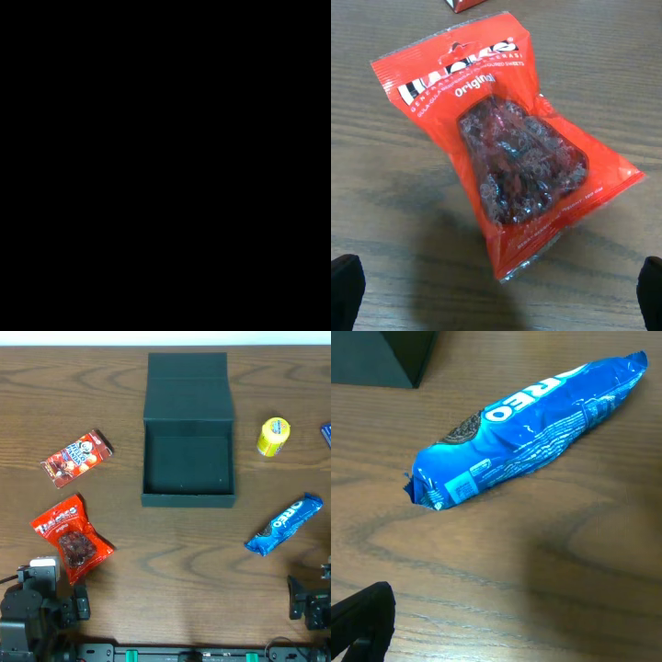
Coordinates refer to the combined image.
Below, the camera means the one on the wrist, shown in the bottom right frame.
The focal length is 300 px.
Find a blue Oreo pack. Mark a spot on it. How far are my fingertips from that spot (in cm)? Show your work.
Where the fingertips would meet: pixel (533, 604), depth ≈ 9.5 cm
Blue Oreo pack: pixel (523, 423), depth ≈ 19.4 cm
Ahead = object depth - fingertip depth = 19.4 - 9.5 = 9.9 cm
Right of the fingertips ≈ -0.7 cm
Down from the fingertips ≈ -8.1 cm
Straight-line distance = sqrt(ahead^2 + right^2 + down^2) = sqrt(9.9^2 + (-0.7)^2 + (-8.1)^2) = 12.8 cm
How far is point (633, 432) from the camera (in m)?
0.229
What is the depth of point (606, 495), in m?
0.211
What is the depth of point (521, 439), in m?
0.194
